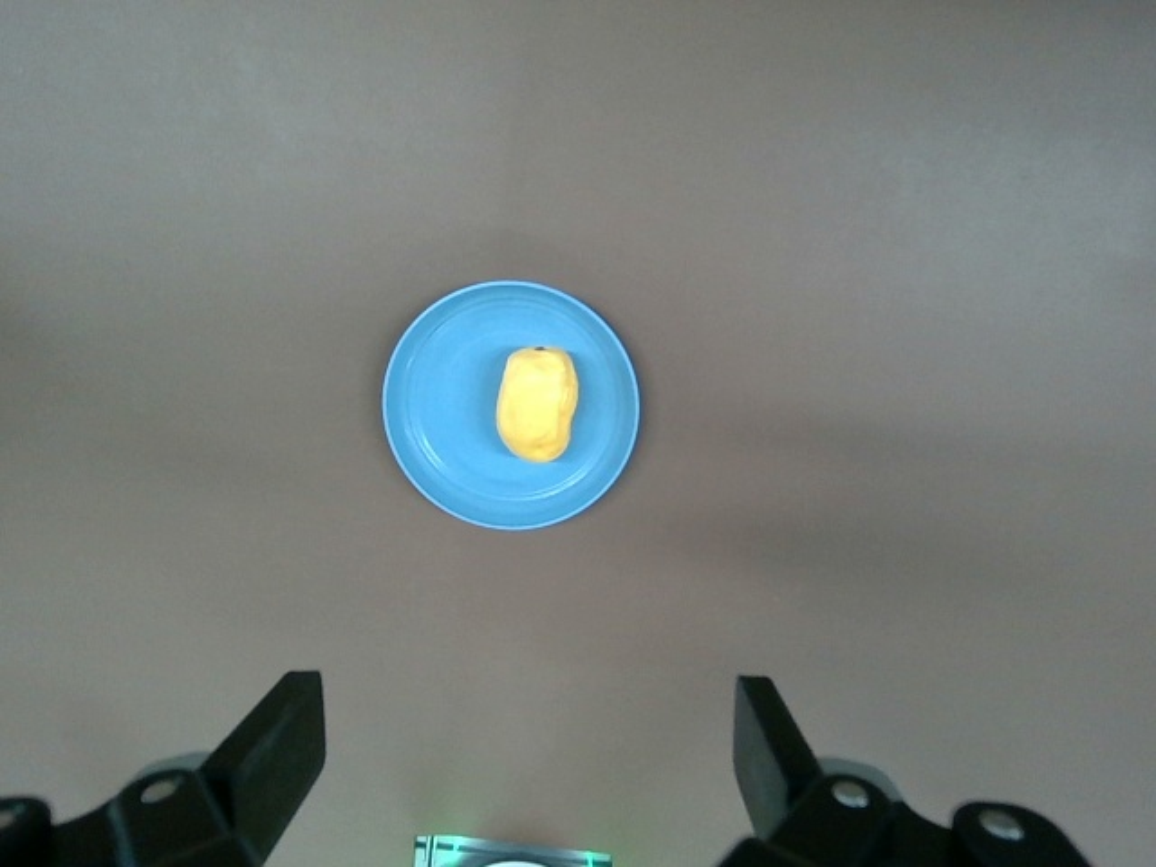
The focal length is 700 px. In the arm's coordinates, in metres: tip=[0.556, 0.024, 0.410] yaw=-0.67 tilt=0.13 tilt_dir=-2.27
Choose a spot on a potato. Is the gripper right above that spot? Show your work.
Potato: pixel (539, 380)
Spot straight below the gripper: (564, 394)
Offset right in the picture ~ -0.019 m
Offset up in the picture ~ 0.012 m
Picture right, in the arm's axes = (cos(yaw), sin(yaw)) = (cos(-0.67), sin(-0.67)) = (0.784, -0.621)
Picture up, in the arm's axes = (-sin(yaw), cos(yaw)) = (0.621, 0.784)
Move = offset right * picture right + offset up * picture up = -0.019 * (0.784, -0.621) + 0.012 * (0.621, 0.784) = (-0.007, 0.021) m
New position = tip + move = (0.556, 0.024) + (-0.007, 0.021) = (0.549, 0.045) m
Distance to move = sqrt((-0.007)**2 + 0.021**2) = 0.022 m
Lined up (within 0.02 m)? 0.022 >= 0.02, so no
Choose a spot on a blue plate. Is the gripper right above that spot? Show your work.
Blue plate: pixel (447, 365)
Spot straight below the gripper: (564, 394)
Offset right in the picture ~ -0.094 m
Offset up in the picture ~ 0.019 m
Picture right, in the arm's axes = (cos(yaw), sin(yaw)) = (cos(-0.67), sin(-0.67)) = (0.784, -0.621)
Picture up, in the arm's axes = (-sin(yaw), cos(yaw)) = (0.621, 0.784)
Move = offset right * picture right + offset up * picture up = -0.094 * (0.784, -0.621) + 0.019 * (0.621, 0.784) = (-0.062, 0.073) m
New position = tip + move = (0.556, 0.024) + (-0.062, 0.073) = (0.494, 0.097) m
Distance to move = sqrt((-0.062)**2 + 0.073**2) = 0.096 m
Lined up (within 0.02 m)? 0.096 >= 0.02, so no
